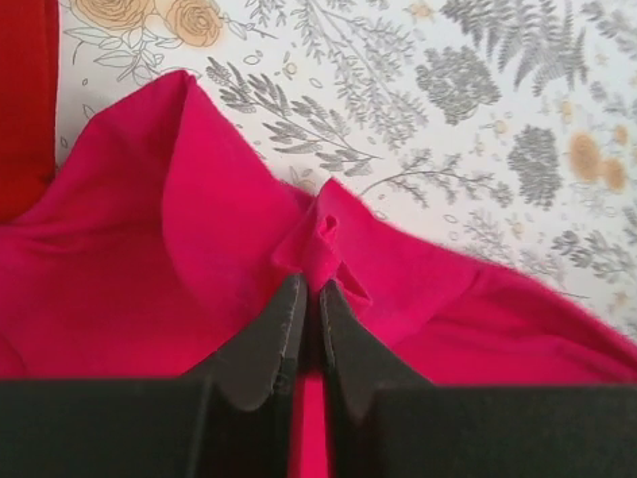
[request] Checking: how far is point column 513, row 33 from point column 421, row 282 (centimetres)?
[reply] 21.3 cm.
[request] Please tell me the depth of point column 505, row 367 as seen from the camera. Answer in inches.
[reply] 13.3 in.
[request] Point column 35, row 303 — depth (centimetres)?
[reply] 21.2 cm.
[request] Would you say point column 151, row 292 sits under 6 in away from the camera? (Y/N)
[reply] N.
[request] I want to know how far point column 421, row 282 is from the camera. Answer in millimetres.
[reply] 299 mm.
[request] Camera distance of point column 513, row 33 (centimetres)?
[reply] 38.4 cm.
